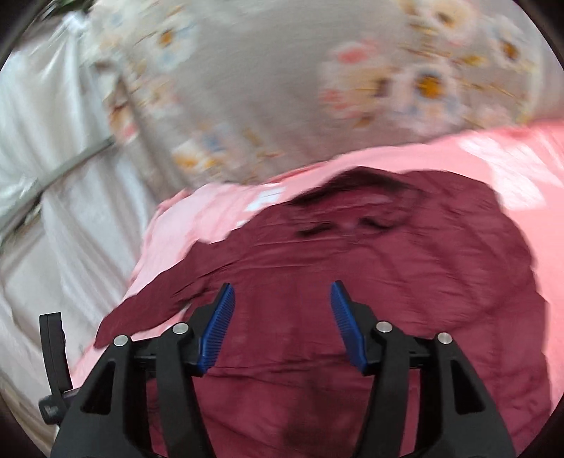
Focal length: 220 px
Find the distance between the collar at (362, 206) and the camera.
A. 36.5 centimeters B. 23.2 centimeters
A
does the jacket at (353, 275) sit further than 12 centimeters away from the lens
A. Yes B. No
A
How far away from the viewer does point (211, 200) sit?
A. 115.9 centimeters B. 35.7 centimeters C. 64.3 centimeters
C
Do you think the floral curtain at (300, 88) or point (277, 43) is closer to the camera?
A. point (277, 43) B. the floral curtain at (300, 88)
A
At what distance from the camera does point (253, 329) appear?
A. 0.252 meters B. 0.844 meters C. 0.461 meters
A
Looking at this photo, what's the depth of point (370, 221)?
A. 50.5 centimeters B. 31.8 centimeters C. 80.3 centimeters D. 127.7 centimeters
B
